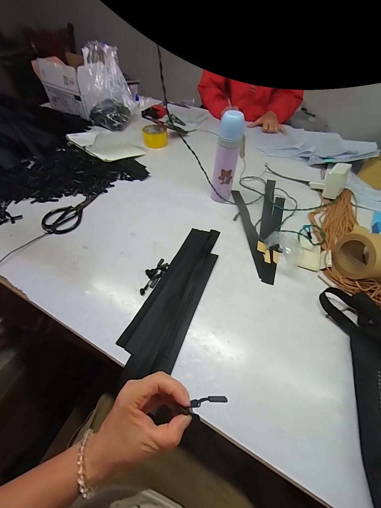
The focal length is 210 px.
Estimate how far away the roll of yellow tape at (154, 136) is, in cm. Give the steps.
Endpoints: (143, 136), (167, 136)
Physical span ≈ 10.8 cm
Apparent span = 167 - 143 = 24 px
Distance = focal length * physical span / apparent span = 210 * 10.8 / 24 = 94.5 cm
